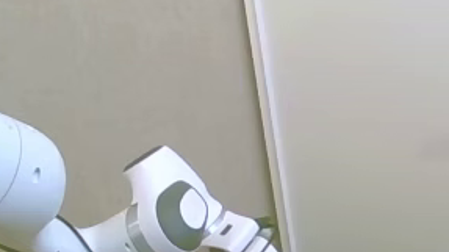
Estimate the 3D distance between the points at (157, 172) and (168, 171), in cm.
1.7
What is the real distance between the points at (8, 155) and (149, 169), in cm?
26.6
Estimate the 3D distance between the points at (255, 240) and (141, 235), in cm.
16.9
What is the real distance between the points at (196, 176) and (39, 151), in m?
0.297
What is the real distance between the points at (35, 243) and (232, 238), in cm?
26.4
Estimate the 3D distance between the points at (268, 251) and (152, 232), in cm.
17.5
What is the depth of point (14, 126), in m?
0.581
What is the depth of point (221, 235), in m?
0.872
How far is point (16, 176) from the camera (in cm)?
57.0
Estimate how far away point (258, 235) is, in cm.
88.0
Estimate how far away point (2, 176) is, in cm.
55.7
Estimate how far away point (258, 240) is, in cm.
87.4
